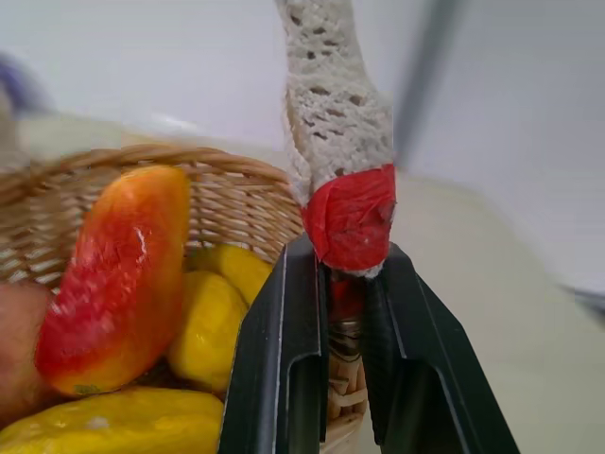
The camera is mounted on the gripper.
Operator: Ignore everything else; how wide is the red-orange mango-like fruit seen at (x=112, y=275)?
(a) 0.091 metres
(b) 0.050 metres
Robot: (b)
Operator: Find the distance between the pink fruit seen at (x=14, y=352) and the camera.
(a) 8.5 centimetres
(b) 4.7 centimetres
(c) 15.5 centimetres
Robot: (c)
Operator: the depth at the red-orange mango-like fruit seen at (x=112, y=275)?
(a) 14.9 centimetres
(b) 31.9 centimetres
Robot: (a)
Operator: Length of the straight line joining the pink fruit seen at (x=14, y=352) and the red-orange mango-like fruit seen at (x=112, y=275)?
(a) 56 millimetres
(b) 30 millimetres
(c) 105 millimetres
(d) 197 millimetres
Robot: (a)
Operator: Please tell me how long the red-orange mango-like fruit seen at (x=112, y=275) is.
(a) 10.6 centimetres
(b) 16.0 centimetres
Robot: (a)
